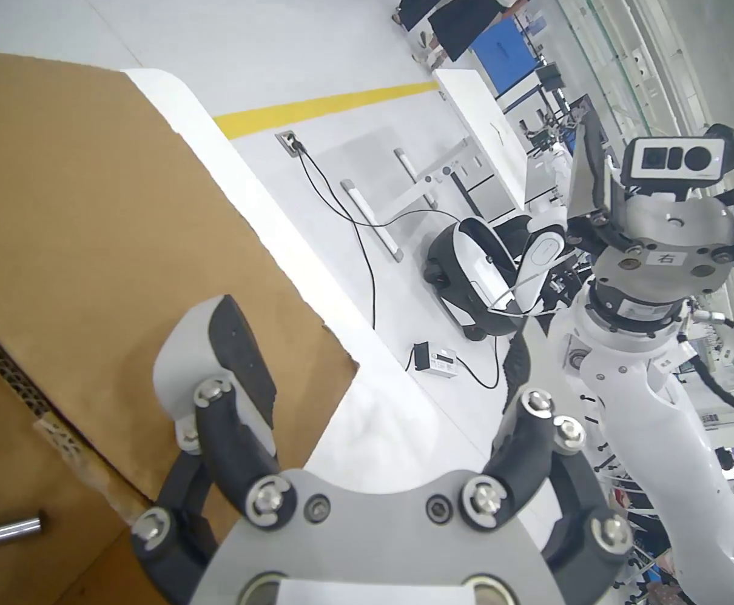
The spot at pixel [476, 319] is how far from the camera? 1.62 m.
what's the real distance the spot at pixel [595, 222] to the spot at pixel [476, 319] 1.56 m.
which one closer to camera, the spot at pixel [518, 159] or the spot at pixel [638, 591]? The spot at pixel [518, 159].
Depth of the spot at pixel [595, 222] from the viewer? 0.15 m.
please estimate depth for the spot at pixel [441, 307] 1.69 m.
